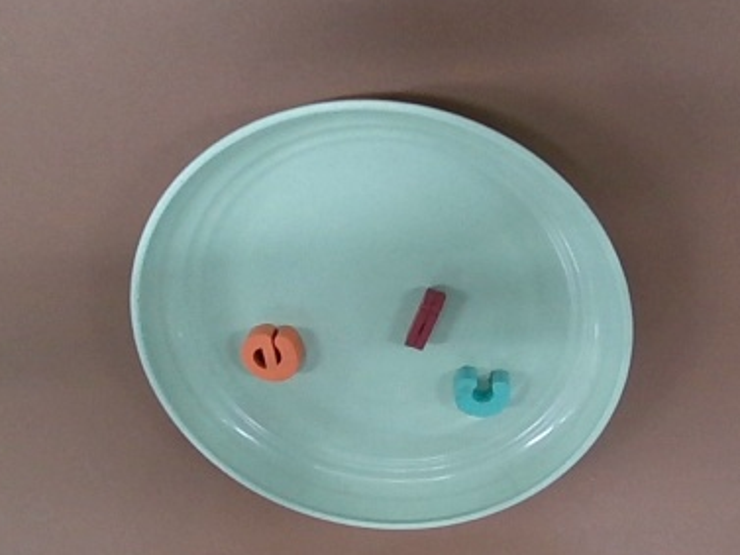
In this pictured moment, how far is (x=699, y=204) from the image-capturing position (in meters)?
0.285

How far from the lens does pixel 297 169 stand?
29.3cm

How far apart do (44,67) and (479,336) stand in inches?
7.71

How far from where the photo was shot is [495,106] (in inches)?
10.97

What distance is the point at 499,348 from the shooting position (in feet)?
1.045

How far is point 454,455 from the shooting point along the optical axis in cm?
34.3

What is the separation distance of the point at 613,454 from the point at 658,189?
132mm

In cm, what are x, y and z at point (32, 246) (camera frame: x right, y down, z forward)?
(-13.9, -1.3, 33.0)

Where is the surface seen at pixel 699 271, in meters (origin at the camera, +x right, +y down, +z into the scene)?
(0.134, -0.003, 0.298)

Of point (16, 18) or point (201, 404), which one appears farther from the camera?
point (201, 404)

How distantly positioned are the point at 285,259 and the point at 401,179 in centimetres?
6.0

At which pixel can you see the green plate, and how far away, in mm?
[205, 197], 294 mm

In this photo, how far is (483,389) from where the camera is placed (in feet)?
1.079

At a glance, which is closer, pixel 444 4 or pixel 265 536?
pixel 444 4

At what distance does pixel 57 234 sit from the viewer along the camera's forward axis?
1.068ft

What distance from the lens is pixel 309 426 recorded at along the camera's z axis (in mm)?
350

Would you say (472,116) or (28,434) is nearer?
(472,116)

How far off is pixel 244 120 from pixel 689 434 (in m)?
0.237
